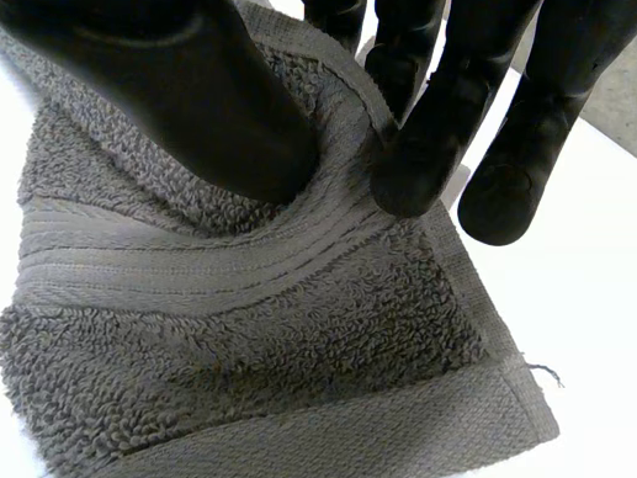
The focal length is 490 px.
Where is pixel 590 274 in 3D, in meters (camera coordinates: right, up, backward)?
(0.235, -0.030, -0.406)

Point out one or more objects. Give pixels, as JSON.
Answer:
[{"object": "towel", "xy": [263, 360]}]

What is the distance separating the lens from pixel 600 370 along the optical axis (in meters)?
0.35

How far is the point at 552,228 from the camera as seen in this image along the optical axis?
1.409ft

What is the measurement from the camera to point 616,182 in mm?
504

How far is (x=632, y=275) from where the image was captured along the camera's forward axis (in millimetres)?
420

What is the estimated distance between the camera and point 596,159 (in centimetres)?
52.4

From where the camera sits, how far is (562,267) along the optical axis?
40.1cm

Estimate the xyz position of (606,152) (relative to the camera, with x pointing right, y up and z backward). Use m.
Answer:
(0.334, 0.101, -0.545)

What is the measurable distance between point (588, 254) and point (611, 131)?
26.8cm

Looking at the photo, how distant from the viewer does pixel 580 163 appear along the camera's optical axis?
0.51 meters

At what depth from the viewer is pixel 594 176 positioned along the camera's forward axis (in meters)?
0.50
